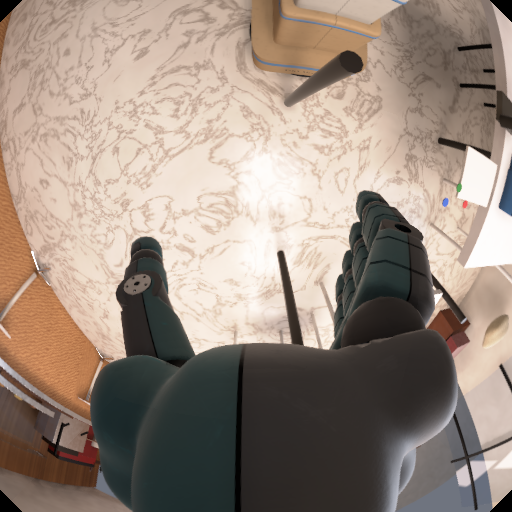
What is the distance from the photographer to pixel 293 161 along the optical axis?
100.0 centimetres

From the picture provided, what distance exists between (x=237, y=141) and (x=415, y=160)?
1.091m

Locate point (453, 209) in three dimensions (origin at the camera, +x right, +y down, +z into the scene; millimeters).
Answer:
(1576, -371, 1107)

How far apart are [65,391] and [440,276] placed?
436.4 cm

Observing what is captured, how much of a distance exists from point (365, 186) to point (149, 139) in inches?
48.94

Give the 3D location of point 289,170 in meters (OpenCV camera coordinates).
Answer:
(0.176, -0.450, 1.028)

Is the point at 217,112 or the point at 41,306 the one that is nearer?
the point at 217,112

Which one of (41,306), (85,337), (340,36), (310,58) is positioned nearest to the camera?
(340,36)

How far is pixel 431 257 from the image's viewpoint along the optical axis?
1.367 metres

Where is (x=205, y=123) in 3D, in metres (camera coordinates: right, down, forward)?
(-0.252, -0.661, 0.877)

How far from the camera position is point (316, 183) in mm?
1066

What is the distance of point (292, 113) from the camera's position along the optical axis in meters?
0.856

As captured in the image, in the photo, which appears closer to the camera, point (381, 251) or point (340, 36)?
point (381, 251)

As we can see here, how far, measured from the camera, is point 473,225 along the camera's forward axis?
0.398 m

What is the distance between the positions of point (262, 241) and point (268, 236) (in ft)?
0.163

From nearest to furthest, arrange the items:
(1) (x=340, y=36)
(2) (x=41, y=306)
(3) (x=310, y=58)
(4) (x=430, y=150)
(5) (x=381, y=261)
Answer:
(5) (x=381, y=261), (1) (x=340, y=36), (3) (x=310, y=58), (4) (x=430, y=150), (2) (x=41, y=306)

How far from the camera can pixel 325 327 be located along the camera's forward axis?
1791 mm

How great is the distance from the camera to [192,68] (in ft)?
2.295

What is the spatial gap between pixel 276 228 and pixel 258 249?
0.180m

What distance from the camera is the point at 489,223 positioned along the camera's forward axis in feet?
1.148

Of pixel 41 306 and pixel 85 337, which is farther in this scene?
pixel 85 337

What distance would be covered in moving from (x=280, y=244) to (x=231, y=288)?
491mm

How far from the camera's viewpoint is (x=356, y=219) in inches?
46.73
